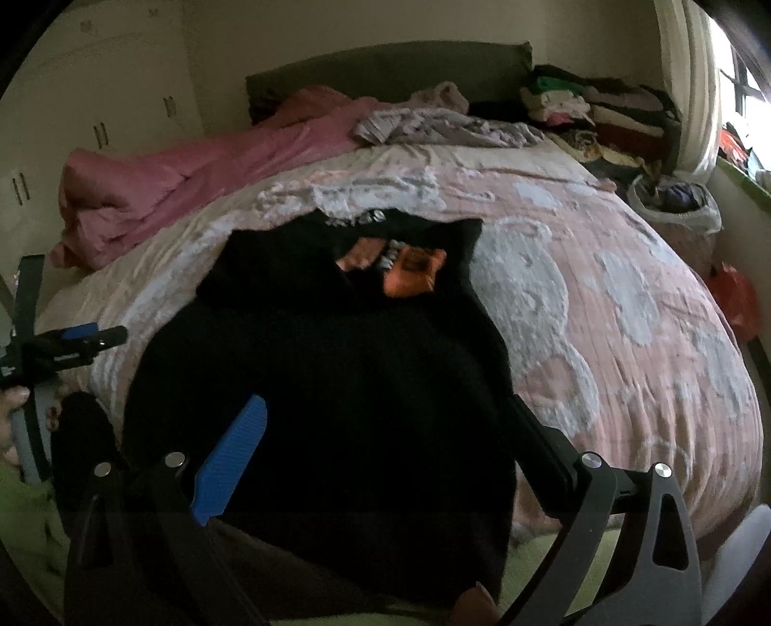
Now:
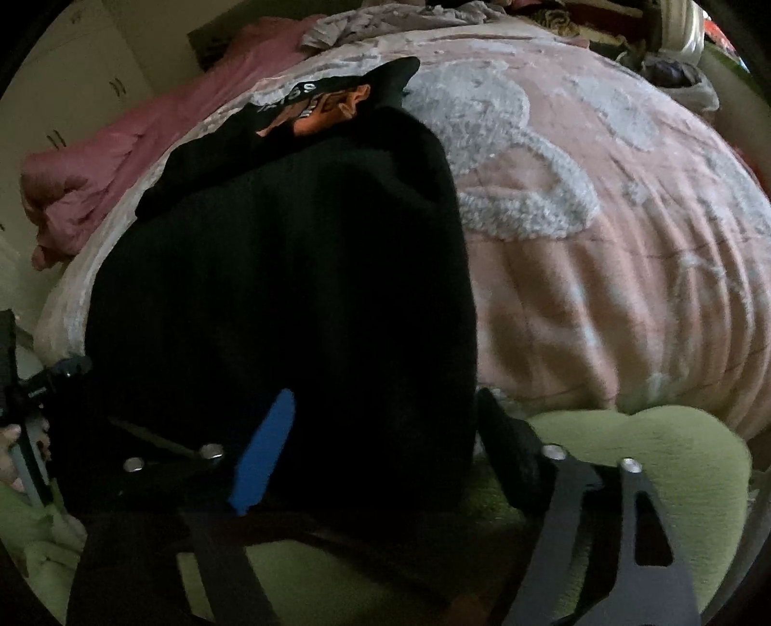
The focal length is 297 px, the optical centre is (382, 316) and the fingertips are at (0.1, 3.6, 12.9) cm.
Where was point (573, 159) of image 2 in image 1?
[590, 368]
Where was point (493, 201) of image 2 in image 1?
[535, 407]
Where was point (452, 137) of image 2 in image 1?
[512, 338]
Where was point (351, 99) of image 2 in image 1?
[430, 265]
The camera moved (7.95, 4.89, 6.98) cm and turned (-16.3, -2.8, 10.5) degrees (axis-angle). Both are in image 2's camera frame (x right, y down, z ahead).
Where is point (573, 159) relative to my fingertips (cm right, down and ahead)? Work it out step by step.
In image 1: (590, 368)
Lens distortion: too large to triangulate
Estimated depth ≈ 13.7 cm
Right of the camera ≈ 11.9 cm
Down from the camera ≈ -9.8 cm
Offset = (right, down, depth) - fingertips = (11.9, -9.8, 13.7) - (0.1, 3.6, 12.9) = (11.8, -13.4, 0.8) cm
Between the fingers? no
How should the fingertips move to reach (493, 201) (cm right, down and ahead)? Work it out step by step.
In image 1: (535, 407)
Lens distortion: too large to triangulate
Estimated depth ≈ 13.8 cm
Right of the camera ≈ 5.7 cm
Down from the camera ≈ -6.0 cm
Offset = (right, down, depth) - fingertips = (5.7, -6.0, 13.8) - (0.1, 3.6, 12.9) = (5.6, -9.6, 0.9) cm
Between the fingers? no
